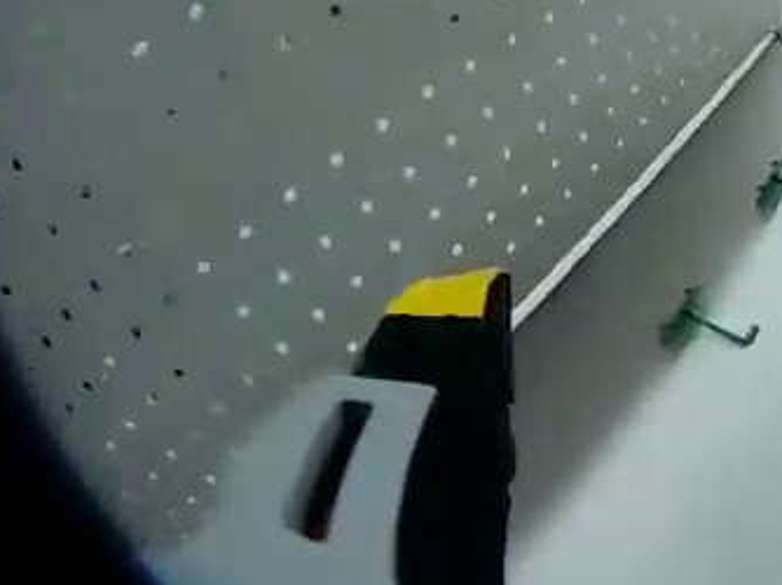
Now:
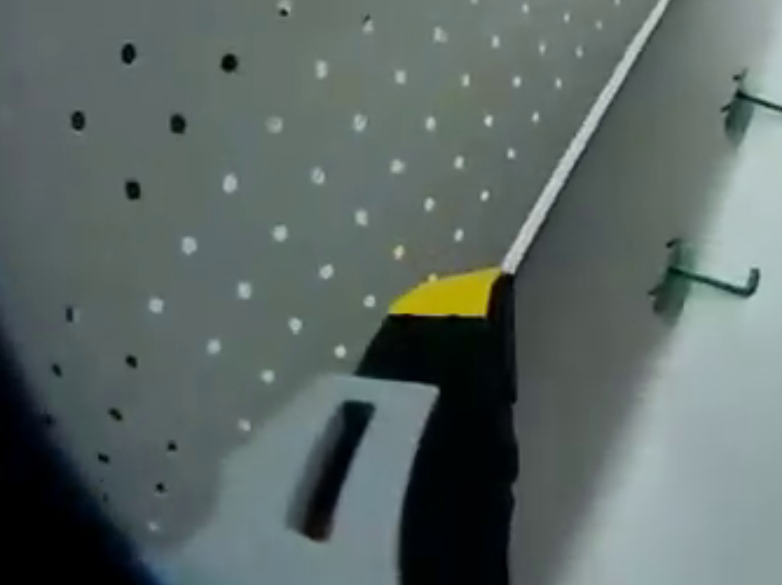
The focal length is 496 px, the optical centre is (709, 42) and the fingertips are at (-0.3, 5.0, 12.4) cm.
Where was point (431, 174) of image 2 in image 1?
[464, 224]
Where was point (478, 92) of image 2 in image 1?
[519, 163]
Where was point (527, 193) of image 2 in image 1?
[550, 255]
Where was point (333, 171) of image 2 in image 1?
[380, 205]
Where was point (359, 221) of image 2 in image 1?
[392, 248]
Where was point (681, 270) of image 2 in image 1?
[693, 313]
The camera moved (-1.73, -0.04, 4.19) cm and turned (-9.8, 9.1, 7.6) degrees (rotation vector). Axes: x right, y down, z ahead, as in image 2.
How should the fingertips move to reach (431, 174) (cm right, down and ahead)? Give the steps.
In image 1: (464, 224)
Lens distortion: too large to triangulate
Depth by eye ≈ 17.9 cm
Right of the camera ≈ -11.6 cm
Down from the camera ≈ 5.5 cm
Offset = (right, down, depth) - fingertips = (-11.6, 5.5, 17.9) - (-0.3, 5.0, 12.4) = (-11.3, 0.5, 5.5) cm
Between the fingers? no
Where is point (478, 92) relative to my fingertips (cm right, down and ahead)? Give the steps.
In image 1: (519, 163)
Lens distortion: too large to triangulate
Depth by eye ≈ 20.6 cm
Right of the camera ≈ -10.4 cm
Down from the camera ≈ 2.3 cm
Offset = (right, down, depth) - fingertips = (-10.4, 2.3, 20.6) - (-0.3, 5.0, 12.4) = (-10.1, -2.7, 8.2) cm
Between the fingers? no
